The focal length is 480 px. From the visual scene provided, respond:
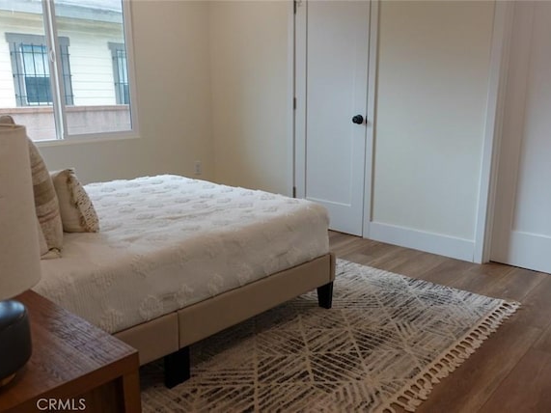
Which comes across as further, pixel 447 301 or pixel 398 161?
pixel 398 161

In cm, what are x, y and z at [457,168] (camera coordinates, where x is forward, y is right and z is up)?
(343, 130, 27)

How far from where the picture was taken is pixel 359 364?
7.00 ft

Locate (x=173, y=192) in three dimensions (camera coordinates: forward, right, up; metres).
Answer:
(2.83, -0.60, 0.08)

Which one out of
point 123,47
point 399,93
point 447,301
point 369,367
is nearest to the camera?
point 369,367

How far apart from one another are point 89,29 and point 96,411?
3805 millimetres

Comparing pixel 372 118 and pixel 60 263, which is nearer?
pixel 60 263

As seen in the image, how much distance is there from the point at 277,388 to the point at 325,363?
0.29 m

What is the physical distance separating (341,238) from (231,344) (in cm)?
193

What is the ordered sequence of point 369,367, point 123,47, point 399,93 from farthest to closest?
point 123,47, point 399,93, point 369,367

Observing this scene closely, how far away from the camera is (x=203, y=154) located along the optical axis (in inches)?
200

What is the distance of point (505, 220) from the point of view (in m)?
3.34

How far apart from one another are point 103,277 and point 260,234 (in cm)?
75

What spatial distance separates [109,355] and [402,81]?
3.15 metres

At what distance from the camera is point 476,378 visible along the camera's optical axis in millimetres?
2045

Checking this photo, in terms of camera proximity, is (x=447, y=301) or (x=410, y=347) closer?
(x=410, y=347)

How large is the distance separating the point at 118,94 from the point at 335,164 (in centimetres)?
206

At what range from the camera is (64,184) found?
77.5 inches

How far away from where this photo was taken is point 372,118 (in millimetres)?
3810

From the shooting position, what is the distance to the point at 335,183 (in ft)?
13.7

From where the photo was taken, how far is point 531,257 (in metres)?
3.28

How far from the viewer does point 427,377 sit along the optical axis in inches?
80.2

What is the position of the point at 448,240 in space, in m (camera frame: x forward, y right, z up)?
(3.55, 1.27, -0.25)
